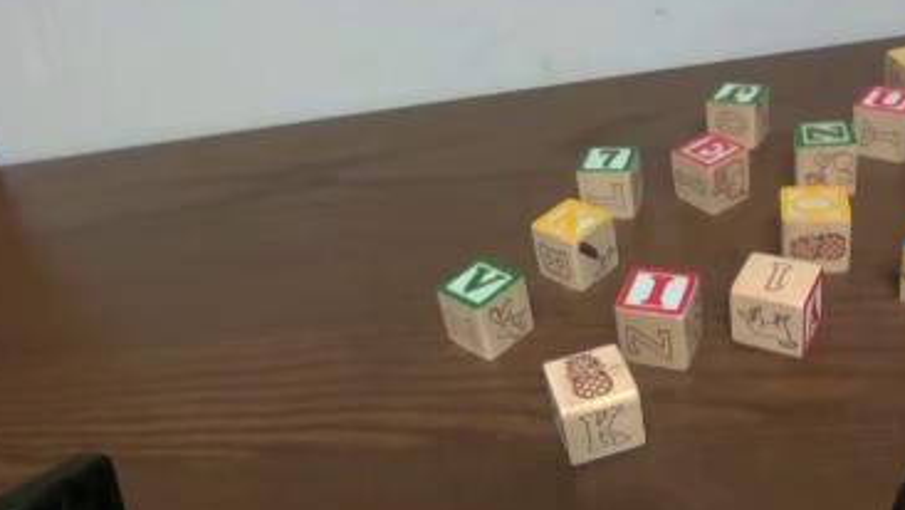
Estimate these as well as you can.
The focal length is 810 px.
**With the wrist camera held in place, toward which side should the tan cube @ (599,414) be moved to centre it horizontally in the image?**
left

**Does the tan cube @ (599,414) measure wider than 2 cm? Return a boolean.**
true

